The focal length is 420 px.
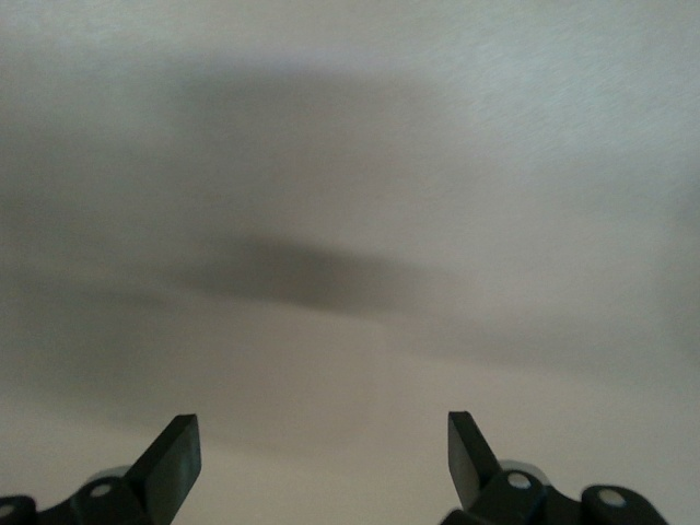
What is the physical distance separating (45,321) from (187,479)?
0.212 m

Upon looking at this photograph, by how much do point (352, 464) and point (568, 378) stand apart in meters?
0.158

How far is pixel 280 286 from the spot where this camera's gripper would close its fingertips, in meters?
0.108

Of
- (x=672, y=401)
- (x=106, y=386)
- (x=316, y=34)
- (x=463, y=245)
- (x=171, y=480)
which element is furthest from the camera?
(x=106, y=386)

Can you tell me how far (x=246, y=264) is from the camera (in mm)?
252

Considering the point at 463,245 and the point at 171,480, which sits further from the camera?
the point at 463,245

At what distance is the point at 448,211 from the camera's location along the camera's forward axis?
22.9cm

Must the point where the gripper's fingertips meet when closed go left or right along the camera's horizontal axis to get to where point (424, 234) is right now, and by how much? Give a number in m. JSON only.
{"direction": "right", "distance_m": 0.051}

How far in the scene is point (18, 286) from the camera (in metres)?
0.274

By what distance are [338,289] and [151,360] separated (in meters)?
0.142

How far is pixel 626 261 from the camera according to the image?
230 millimetres

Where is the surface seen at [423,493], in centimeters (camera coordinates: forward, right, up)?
(30.9, 5.2, -16.9)

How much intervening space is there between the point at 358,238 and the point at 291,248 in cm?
3.9

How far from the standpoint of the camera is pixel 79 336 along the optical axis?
284mm

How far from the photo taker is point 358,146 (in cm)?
22.1

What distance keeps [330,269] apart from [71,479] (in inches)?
11.36

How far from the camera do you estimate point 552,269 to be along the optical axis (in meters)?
0.236

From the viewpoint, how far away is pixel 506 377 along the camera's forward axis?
0.265 metres

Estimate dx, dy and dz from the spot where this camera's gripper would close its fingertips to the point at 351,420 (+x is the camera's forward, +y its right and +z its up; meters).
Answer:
(0.125, 0.010, -0.047)

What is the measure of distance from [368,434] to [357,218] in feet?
0.507

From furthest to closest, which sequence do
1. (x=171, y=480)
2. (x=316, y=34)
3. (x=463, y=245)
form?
(x=463, y=245), (x=316, y=34), (x=171, y=480)

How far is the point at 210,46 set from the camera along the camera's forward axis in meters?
0.210

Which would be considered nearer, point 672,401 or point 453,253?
point 453,253

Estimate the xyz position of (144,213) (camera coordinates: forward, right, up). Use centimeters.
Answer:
(24.6, -12.1, 2.9)

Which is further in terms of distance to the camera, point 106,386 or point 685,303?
point 106,386

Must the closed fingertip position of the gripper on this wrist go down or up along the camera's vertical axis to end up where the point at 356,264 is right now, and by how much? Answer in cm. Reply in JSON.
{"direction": "up", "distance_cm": 6.0}

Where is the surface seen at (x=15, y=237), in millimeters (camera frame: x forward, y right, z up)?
(260, -209, 16)
